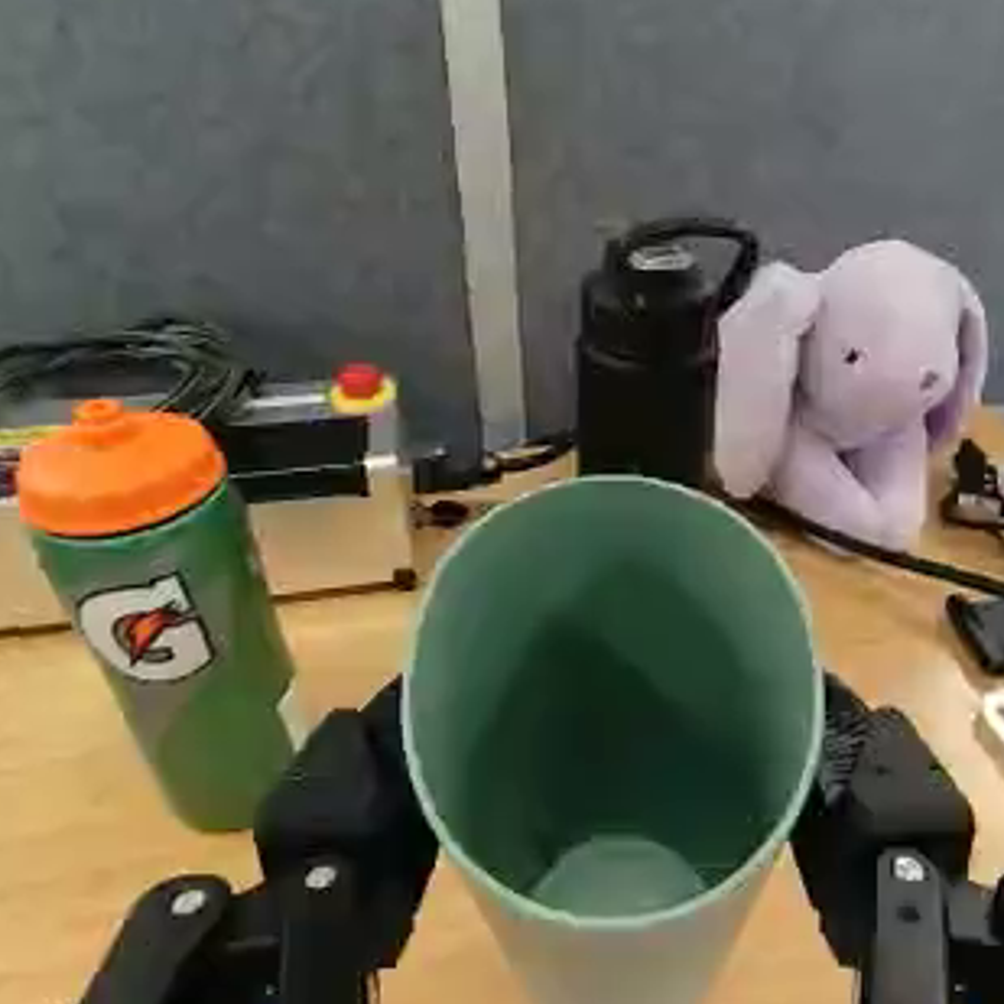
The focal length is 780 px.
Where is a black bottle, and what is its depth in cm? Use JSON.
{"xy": [651, 307], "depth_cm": 34.4}
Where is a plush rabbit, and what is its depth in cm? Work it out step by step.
Position in the image: (856, 365)
Endpoints: (798, 512), (888, 241)
Size in pixels = sqrt((888 - 798)^2 + (512 - 241)^2) = 286 px
Actual size: about 19.3 cm
Distance from the camera = focal length * actual size / size in pixels = 780 * 19.3 / 286 = 52.6 cm
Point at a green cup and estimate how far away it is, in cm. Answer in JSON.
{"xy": [615, 674], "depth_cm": 19.3}
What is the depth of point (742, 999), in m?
0.33
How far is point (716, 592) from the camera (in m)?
0.16
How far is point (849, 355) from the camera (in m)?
0.51
